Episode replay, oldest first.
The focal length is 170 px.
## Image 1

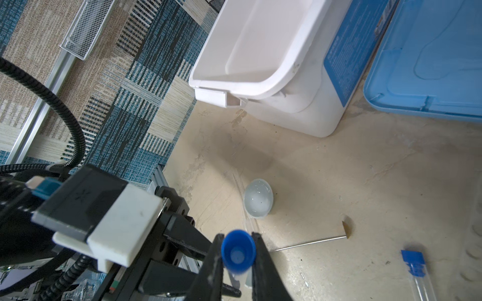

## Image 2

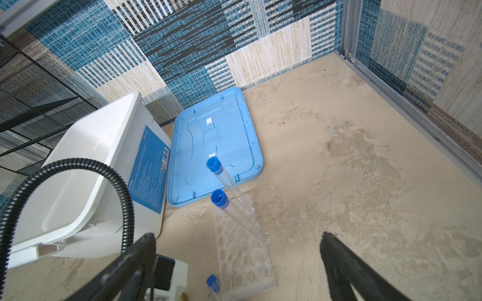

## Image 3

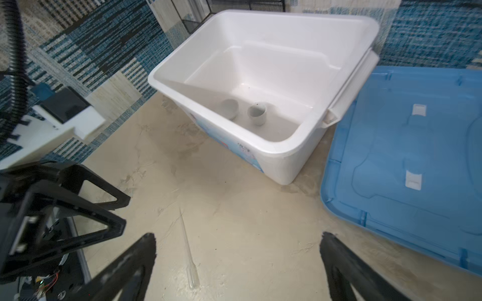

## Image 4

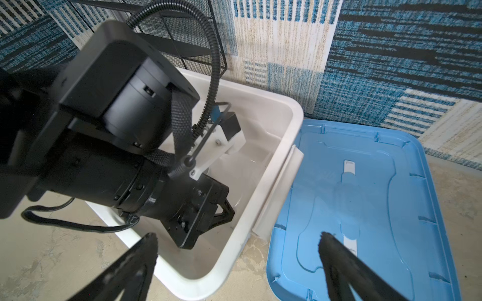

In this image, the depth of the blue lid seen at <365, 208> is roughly 29.6 cm.
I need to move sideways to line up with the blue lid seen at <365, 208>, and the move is 22.5 cm right.
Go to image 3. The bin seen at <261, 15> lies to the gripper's right.
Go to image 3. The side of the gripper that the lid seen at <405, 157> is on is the right.
